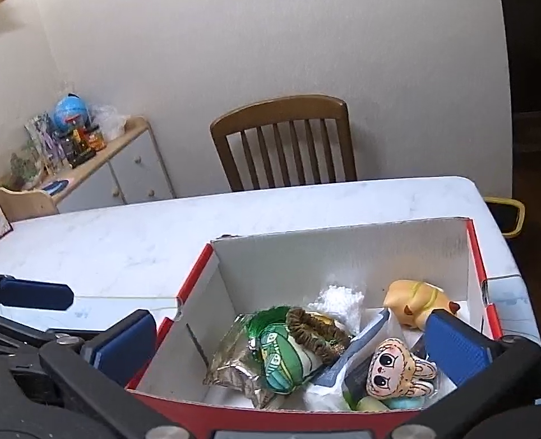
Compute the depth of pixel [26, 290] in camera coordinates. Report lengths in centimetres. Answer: 23.7
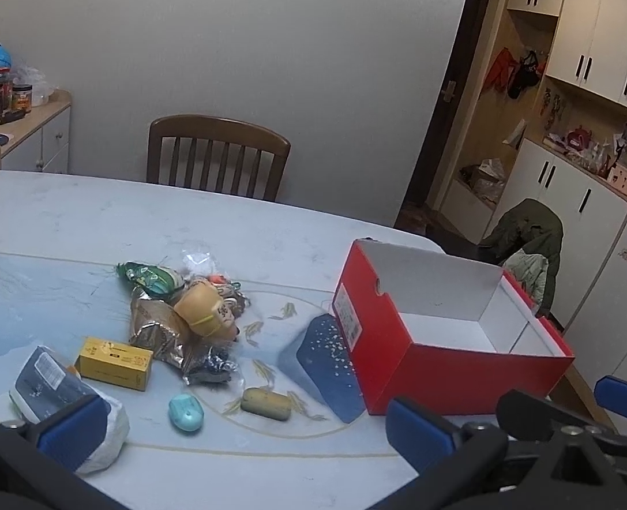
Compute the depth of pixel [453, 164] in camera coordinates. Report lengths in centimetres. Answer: 331.4
